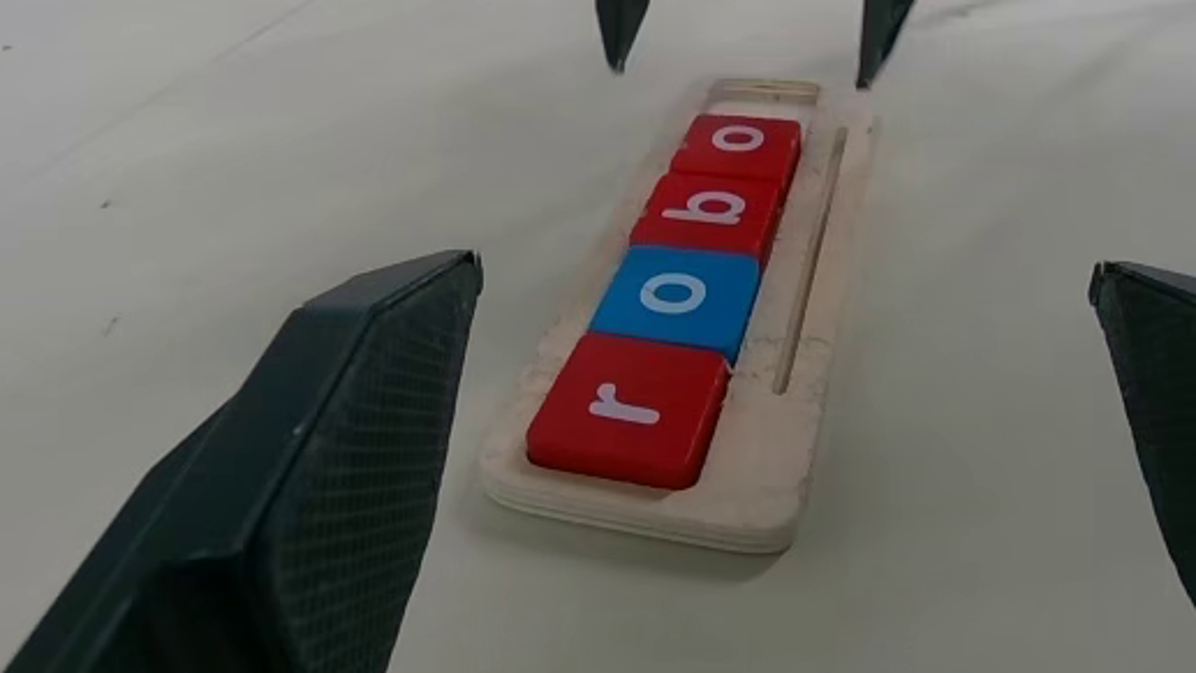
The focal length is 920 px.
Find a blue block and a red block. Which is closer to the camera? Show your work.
Blue block: at (685, 297), depth ≈ 18.7 cm
Red block: at (628, 412), depth ≈ 16.1 cm
Depths: 16.1 < 18.7
Closer: red block
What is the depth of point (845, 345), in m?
0.195
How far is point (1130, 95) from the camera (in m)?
0.285
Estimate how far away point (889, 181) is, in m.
0.248
